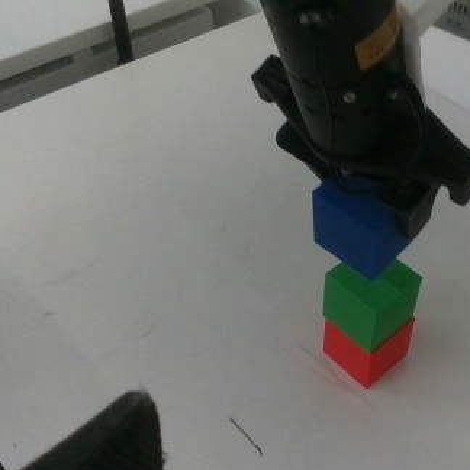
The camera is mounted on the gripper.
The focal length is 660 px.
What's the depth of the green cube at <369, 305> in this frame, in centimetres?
Maybe 46 cm.
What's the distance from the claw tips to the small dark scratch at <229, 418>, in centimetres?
Approximately 41 cm.
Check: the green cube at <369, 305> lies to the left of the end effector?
no
